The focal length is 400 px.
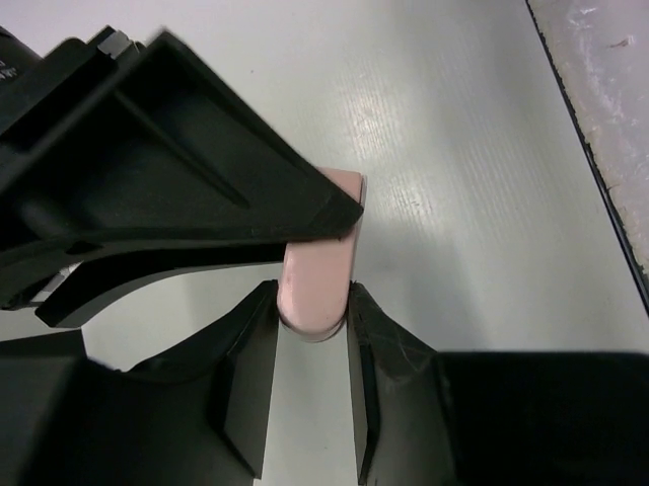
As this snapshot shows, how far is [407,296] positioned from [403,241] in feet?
0.149

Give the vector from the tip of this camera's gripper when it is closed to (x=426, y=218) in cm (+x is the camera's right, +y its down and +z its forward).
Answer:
(8.7, -3.9, 17.6)

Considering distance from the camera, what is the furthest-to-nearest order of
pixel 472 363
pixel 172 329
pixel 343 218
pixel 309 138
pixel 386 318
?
pixel 172 329 → pixel 309 138 → pixel 343 218 → pixel 386 318 → pixel 472 363

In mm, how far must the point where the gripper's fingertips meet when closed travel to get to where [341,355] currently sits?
210

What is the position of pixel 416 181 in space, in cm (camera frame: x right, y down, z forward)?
(7.3, -5.1, 33.0)

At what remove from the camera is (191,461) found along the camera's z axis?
6.2 cm

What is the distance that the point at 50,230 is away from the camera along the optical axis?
0.109 m

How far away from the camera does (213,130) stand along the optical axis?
0.128 metres

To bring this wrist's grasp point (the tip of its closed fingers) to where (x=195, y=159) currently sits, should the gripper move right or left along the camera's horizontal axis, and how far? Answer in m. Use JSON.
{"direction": "left", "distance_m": 0.035}

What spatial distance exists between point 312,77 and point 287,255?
285 mm

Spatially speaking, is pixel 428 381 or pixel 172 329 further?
pixel 172 329

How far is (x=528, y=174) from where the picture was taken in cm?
30.1

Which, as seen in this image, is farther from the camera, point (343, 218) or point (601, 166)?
point (601, 166)

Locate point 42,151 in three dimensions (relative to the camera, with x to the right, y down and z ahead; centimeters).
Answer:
(-7.8, -2.5, 10.6)

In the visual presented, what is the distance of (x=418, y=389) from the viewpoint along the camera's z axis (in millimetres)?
43

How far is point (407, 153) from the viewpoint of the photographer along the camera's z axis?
0.334m

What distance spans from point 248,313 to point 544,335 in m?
0.263

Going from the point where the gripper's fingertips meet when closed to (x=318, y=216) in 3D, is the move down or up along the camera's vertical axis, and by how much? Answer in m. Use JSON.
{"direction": "up", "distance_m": 0.027}

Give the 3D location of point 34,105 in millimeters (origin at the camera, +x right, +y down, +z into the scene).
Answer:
(-84, -39, 113)

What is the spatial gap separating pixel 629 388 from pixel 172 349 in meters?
0.080

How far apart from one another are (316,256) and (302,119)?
0.879 feet

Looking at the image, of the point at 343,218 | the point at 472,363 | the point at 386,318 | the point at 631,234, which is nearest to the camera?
the point at 472,363

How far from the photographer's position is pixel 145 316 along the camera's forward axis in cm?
41.6

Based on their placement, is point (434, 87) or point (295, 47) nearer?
point (434, 87)

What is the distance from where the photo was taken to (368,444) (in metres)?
0.071

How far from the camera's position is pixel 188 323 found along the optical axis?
1.304 feet

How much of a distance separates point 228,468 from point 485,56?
34.2 cm
